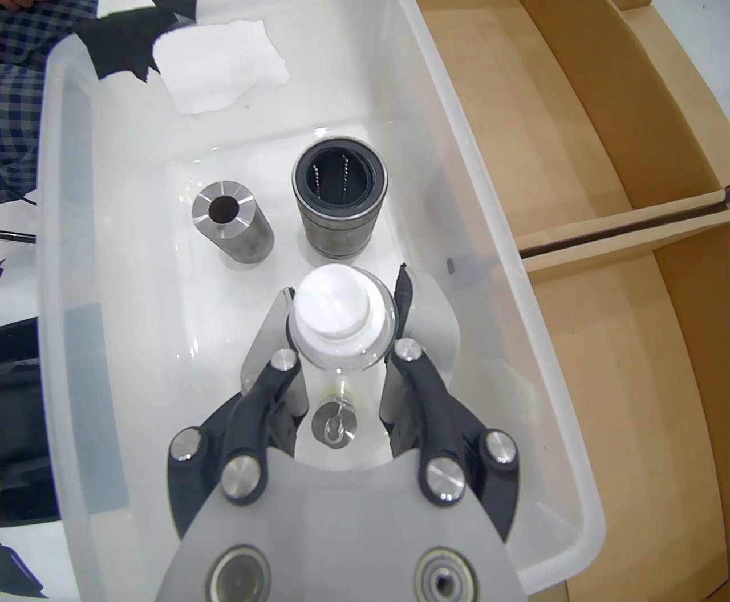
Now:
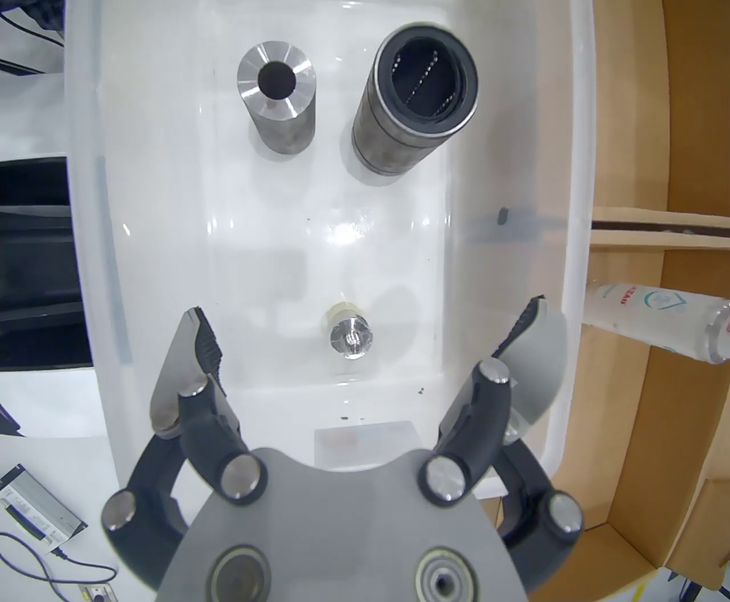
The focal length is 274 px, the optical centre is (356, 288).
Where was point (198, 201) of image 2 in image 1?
[180, 321]
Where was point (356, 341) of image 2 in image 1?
[338, 426]
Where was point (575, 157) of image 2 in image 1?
[481, 197]
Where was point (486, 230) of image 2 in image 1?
[444, 283]
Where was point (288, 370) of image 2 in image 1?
hidden
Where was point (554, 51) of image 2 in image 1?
[436, 122]
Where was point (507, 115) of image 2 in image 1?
[425, 182]
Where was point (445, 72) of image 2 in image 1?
[356, 166]
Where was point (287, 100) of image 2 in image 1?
[236, 222]
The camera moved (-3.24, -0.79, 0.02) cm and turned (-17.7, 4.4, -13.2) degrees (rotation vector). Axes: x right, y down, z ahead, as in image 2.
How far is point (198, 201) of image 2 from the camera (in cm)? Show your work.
In image 1: (180, 321)
Lens distortion: small
Without the rotation = (180, 321) rotated by (17.7, -4.4, 13.2) degrees = (149, 188)
Parallax in x = 149 − 198 = -49 px
Pixels from centre = 149 − 356 = -207 px
Depth = (focal length × move right − pixels from centre × move ahead) ÷ parallax = (274 × (-3.24) − (-207) × 0.02) ÷ (-49) = (-887.76 − (-4.14)) ÷ (-49) = -883.62 ÷ (-49) = 18.0 cm
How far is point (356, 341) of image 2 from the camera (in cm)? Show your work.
In image 1: (338, 426)
Lens distortion: small
Without the rotation = (338, 426) rotated by (17.7, -4.4, 13.2) degrees = (300, 324)
Parallax in x = 300 − 356 = -56 px
Pixels from centre = 300 − 356 = -56 px
Depth = (focal length × move right − pixels from centre × move ahead) ÷ parallax = (274 × (-3.24) − (-56) × 0.02) ÷ (-56) = (-887.76 − (-1.12)) ÷ (-56) = -886.64 ÷ (-56) = 15.8 cm
